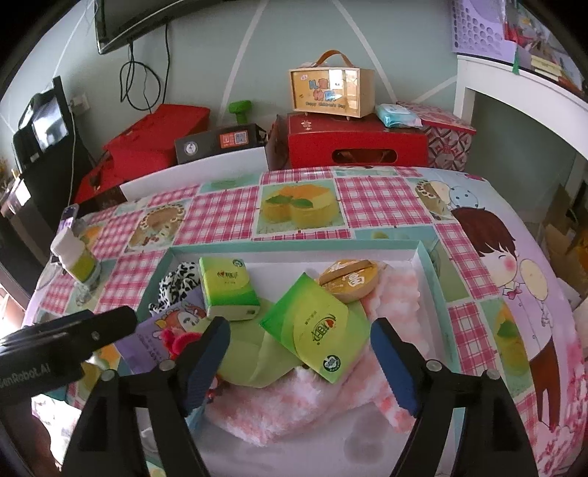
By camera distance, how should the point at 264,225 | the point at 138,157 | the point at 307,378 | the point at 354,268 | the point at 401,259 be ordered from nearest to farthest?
the point at 307,378
the point at 354,268
the point at 401,259
the point at 264,225
the point at 138,157

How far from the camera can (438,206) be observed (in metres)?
0.289

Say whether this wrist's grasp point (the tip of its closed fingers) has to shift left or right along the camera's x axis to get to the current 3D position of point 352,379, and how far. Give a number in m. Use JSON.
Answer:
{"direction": "right", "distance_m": 0.036}

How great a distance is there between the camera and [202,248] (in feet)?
0.795

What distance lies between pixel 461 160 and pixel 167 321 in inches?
29.63

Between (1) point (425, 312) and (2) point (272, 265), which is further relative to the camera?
(2) point (272, 265)

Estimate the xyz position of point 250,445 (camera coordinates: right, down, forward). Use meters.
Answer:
(-0.037, 0.146, 0.128)

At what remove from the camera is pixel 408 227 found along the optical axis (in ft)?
0.876

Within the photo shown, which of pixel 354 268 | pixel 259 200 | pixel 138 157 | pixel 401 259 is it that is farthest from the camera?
pixel 138 157

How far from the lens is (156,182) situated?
0.436m

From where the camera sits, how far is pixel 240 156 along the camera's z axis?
16.17 inches

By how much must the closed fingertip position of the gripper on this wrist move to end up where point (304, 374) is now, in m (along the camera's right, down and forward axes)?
(0.003, 0.037, 0.002)

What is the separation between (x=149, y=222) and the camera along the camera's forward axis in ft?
1.117

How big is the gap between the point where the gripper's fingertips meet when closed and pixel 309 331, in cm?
1.2

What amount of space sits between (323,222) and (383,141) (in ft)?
0.979

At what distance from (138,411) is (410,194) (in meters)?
0.448

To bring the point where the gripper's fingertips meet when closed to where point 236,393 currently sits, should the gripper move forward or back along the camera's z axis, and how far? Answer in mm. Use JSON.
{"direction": "forward", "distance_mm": 19}

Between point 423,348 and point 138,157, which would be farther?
point 138,157

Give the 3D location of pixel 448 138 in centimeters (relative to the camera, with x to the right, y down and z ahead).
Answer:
(40.6, -32.5, 44.4)

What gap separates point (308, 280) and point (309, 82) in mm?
548

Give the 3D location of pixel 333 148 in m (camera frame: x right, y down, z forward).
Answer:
(0.074, -0.236, 0.435)

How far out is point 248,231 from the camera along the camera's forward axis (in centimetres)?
29.1

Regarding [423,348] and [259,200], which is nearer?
[423,348]

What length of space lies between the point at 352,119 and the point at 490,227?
0.414m

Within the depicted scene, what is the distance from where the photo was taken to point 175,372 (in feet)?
0.216

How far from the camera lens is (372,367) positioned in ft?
0.454

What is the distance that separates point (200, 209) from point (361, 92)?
434mm
